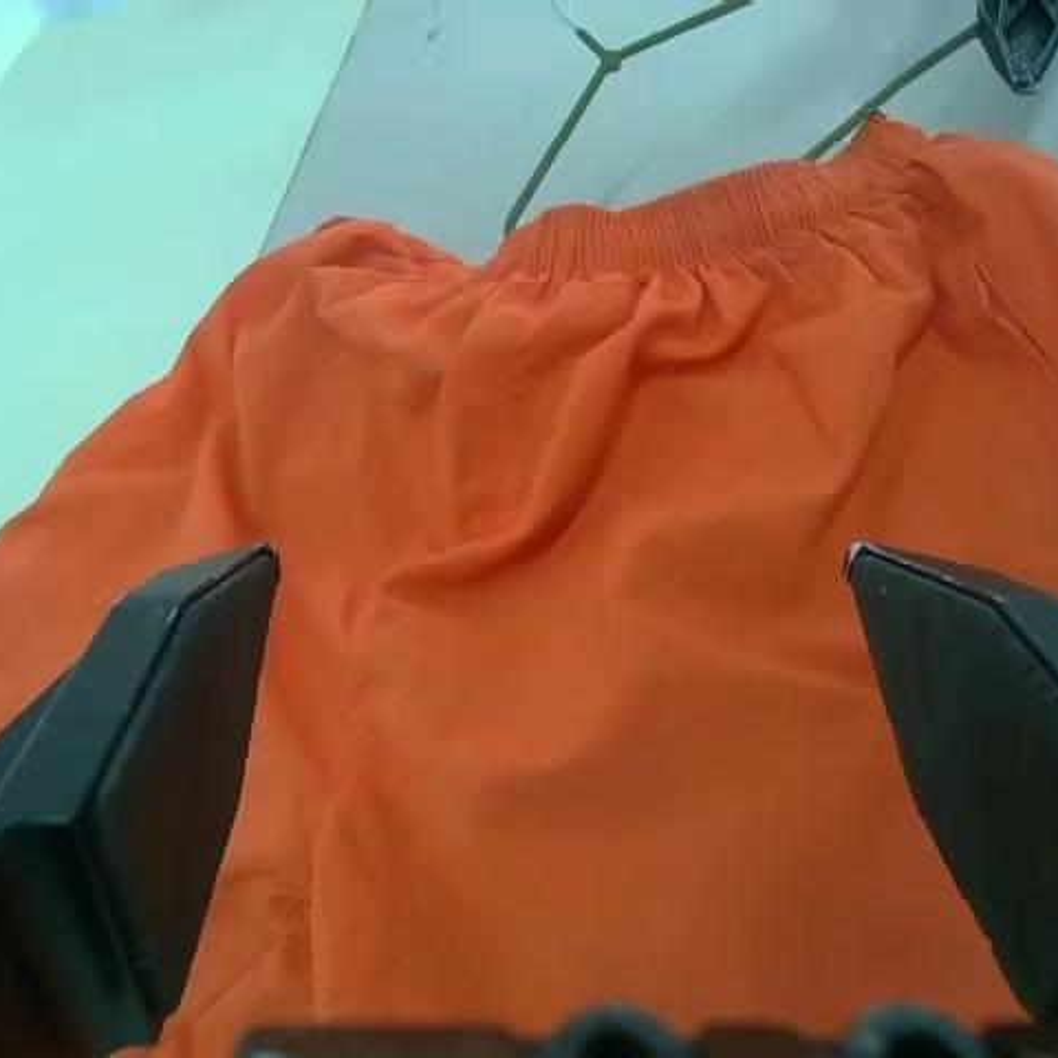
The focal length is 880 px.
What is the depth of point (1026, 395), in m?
0.246
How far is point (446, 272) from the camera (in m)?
0.351
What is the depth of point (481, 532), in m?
0.283
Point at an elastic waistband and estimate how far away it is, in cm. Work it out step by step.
Location: (728, 214)
Endpoints: (484, 278), (912, 155)
Size in pixels = √((912 - 484)² + (278 - 155)²) = 445 px
Real size ≈ 15.2 cm
Distance = focal length · real size / size in pixels = 880 · 15.2 / 445 = 30.1 cm
